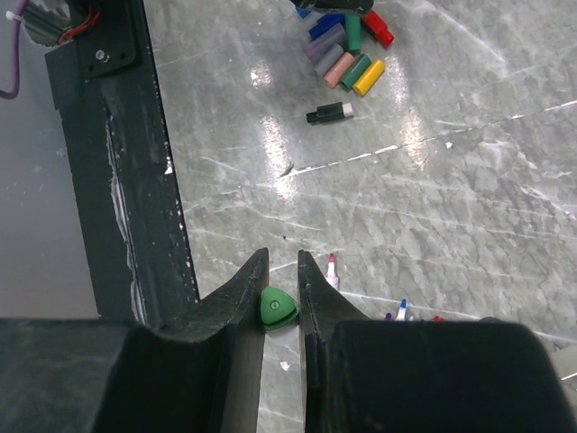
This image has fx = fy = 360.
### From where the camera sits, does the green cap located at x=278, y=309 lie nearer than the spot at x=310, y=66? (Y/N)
Y

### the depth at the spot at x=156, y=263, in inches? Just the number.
14.1

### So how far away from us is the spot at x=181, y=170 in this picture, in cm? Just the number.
35.5

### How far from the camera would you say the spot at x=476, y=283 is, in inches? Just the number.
11.5

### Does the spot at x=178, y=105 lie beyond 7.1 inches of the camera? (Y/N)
Y

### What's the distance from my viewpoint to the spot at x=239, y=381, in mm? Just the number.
84

